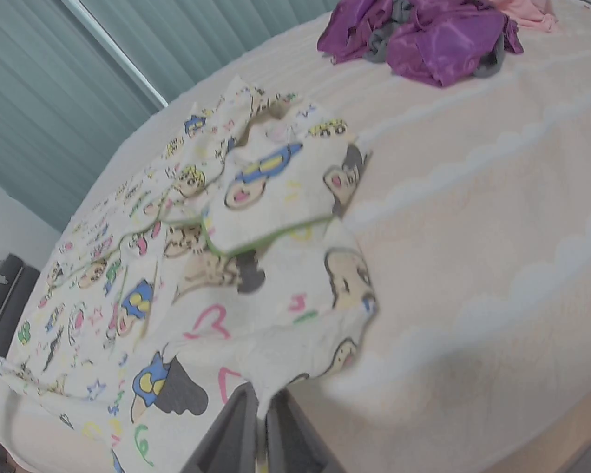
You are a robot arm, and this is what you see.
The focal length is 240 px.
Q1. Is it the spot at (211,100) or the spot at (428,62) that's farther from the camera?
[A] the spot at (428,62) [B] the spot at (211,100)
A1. B

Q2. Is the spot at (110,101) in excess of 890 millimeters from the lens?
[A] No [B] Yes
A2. B

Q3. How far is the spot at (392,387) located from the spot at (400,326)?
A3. 25 millimeters

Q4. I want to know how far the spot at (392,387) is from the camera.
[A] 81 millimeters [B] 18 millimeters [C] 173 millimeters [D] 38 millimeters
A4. A

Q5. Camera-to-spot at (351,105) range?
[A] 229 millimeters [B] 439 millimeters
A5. A

